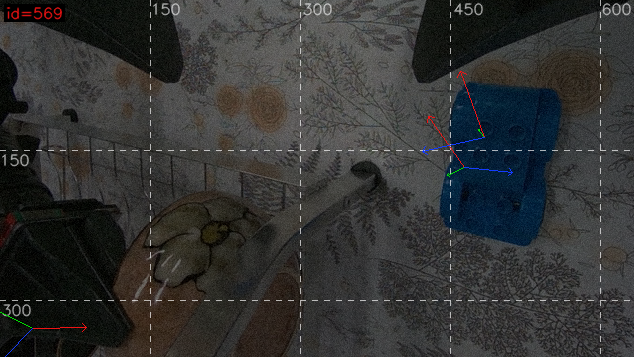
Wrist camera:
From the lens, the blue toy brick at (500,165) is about 224 mm away.
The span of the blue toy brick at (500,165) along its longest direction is 94 mm.
